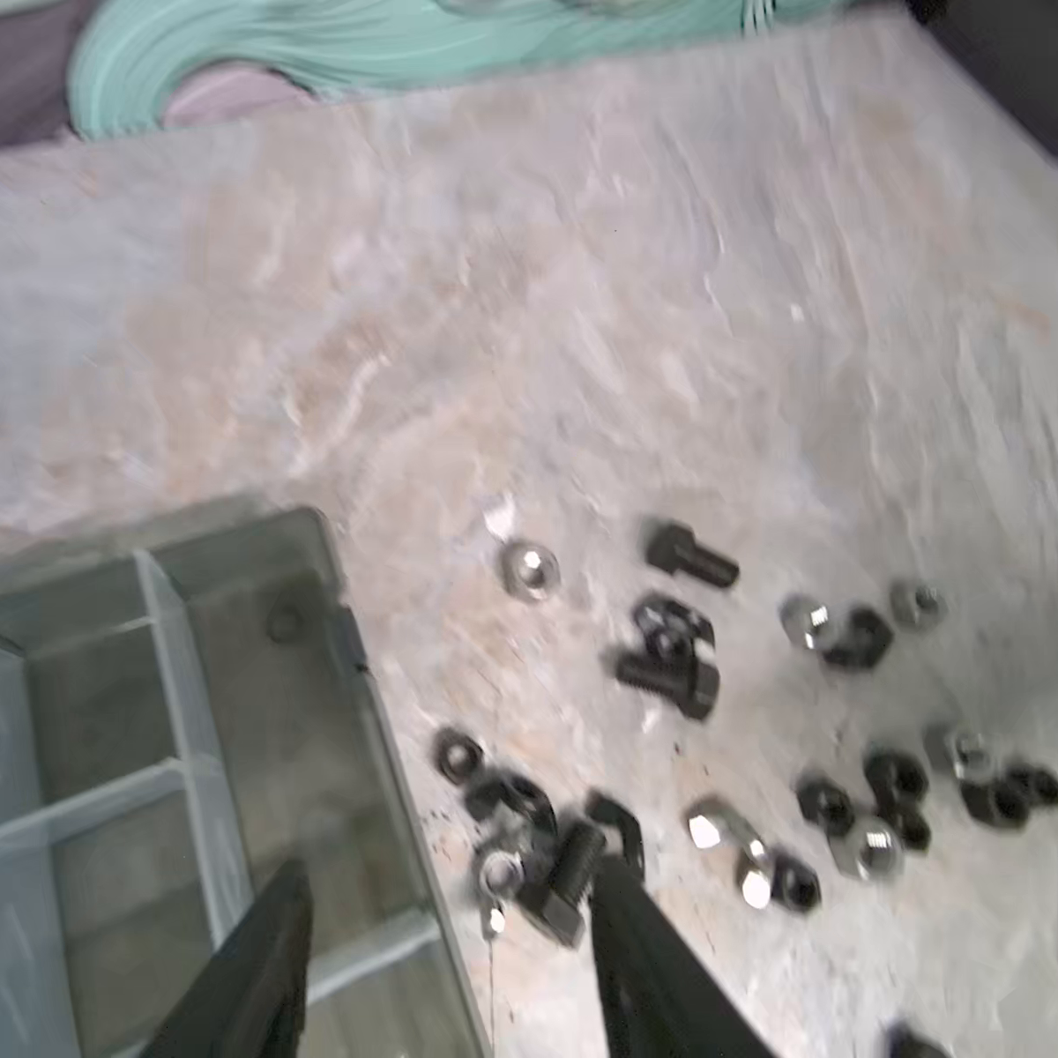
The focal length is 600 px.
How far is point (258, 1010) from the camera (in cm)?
6.6
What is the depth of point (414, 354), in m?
0.332
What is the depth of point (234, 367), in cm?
31.5
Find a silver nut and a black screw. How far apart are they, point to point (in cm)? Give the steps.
Silver nut: at (866, 850), depth ≈ 25.7 cm
Black screw: at (678, 553), depth ≈ 28.1 cm
Difference across the image ≈ 14.0 cm
Depth difference = 28.1 - 25.7 = 2.4 cm
Straight-line distance = √(difference across the image² + depth difference²) = √(14.0² + 2.4²) = 14.2 cm
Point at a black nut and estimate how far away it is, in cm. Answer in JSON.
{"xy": [825, 802], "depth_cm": 26.5}
